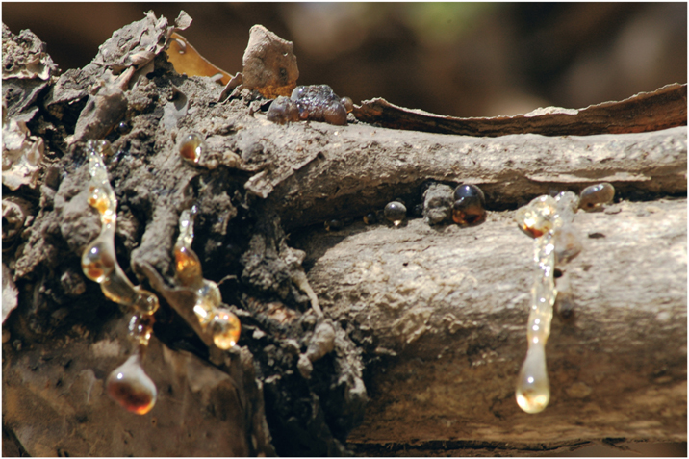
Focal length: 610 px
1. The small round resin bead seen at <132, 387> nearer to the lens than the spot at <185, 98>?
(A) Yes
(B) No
A
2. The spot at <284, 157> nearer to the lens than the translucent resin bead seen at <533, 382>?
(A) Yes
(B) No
B
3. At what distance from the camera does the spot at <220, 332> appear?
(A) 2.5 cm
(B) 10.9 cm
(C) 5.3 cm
B
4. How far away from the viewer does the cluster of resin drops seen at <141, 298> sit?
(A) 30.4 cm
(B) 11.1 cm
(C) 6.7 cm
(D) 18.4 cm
B
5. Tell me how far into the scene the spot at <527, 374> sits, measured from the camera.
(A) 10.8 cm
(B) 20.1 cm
A
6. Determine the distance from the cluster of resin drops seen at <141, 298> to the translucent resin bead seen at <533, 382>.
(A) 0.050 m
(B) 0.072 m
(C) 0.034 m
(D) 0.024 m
B
